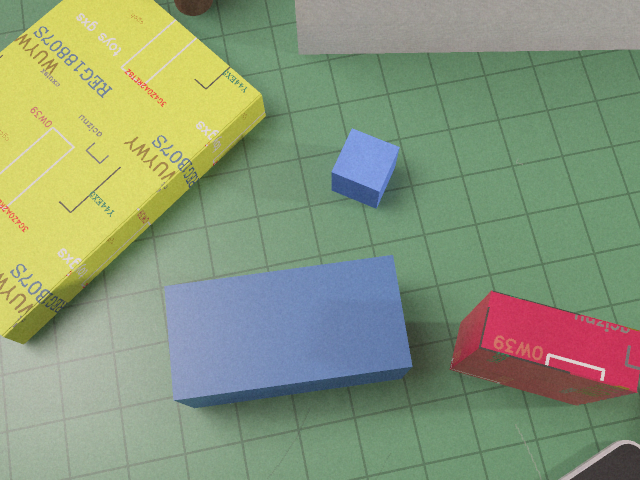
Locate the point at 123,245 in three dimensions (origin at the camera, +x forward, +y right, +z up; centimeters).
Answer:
(42.9, -11.5, -0.3)

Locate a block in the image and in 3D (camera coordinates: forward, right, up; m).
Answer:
(364, 168), at (0.415, 0.025, 0.041)

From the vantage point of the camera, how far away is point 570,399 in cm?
39.1

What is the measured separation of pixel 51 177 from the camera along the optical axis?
1.369ft

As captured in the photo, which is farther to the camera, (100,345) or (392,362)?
(100,345)

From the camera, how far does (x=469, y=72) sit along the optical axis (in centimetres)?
46.5

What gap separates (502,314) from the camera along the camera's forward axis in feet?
1.10

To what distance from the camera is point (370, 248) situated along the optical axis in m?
0.43

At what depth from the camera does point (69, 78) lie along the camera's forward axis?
43.5 cm

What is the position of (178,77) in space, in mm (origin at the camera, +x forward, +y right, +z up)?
(435, -84, 97)

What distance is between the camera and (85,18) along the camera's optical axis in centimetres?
44.7

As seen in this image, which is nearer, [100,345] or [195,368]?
[195,368]

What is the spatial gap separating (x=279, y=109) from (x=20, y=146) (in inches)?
6.09

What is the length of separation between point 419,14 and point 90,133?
204mm

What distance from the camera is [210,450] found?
0.40m

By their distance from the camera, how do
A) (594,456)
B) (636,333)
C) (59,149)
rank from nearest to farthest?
(636,333), (594,456), (59,149)

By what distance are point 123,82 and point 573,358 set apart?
293 mm

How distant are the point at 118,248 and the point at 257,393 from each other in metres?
0.12
